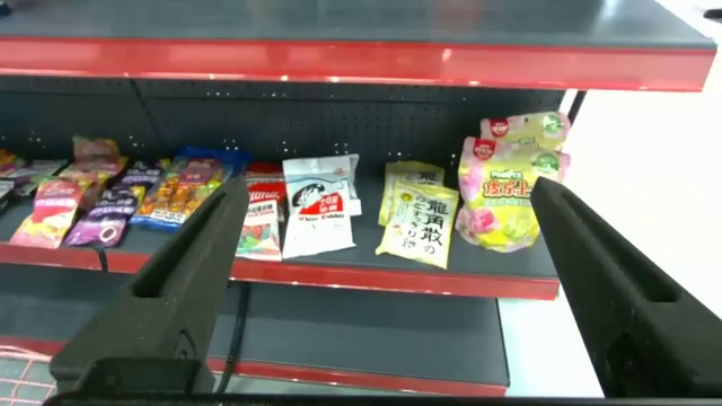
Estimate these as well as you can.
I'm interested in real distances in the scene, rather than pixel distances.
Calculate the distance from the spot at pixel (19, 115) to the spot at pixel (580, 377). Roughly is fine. 163 centimetres.
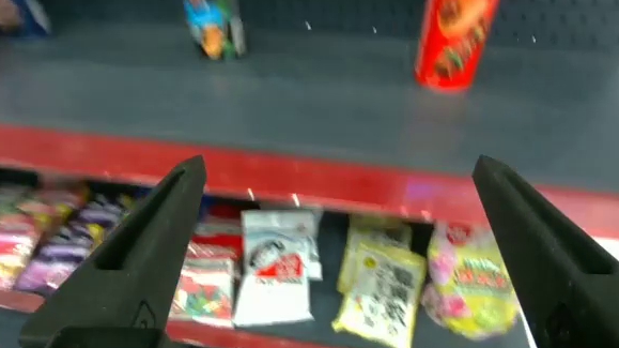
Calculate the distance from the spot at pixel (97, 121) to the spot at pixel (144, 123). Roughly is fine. 5 centimetres.
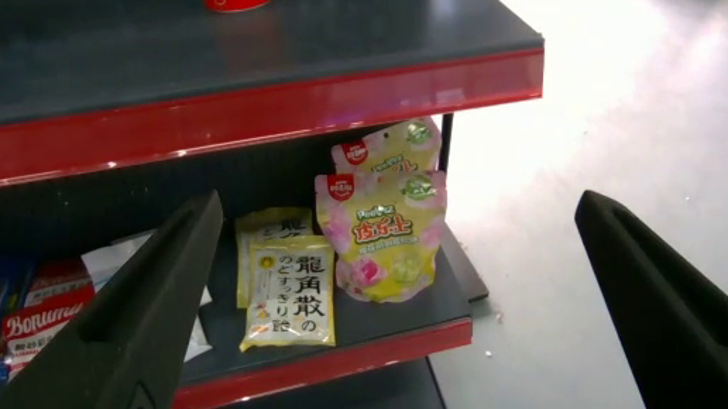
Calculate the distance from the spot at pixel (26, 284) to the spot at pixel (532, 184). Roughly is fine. 154 centimetres.
